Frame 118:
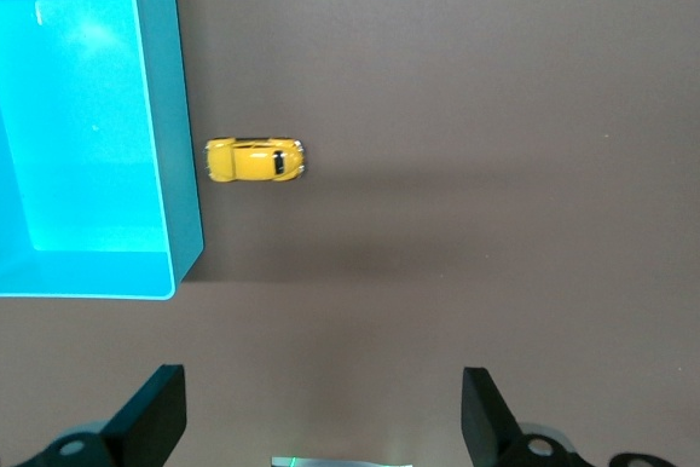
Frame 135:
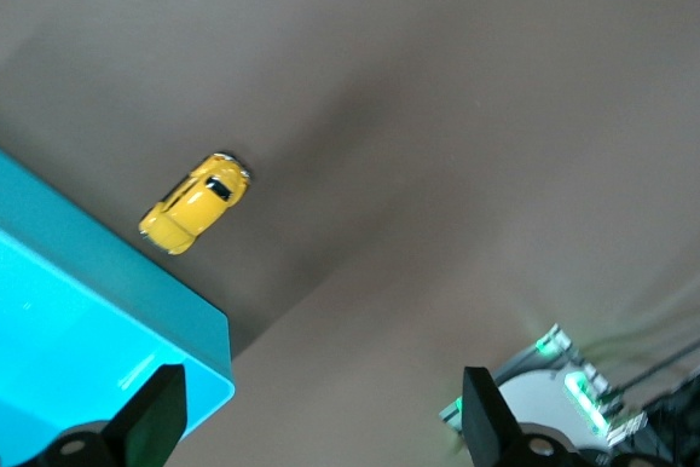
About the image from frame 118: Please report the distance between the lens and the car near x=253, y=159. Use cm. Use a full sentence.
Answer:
The estimated depth of the car near x=253, y=159 from the camera is 50.0 cm.
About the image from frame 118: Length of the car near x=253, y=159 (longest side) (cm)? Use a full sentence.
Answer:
Measured end to end, the car near x=253, y=159 is approximately 11.0 cm.
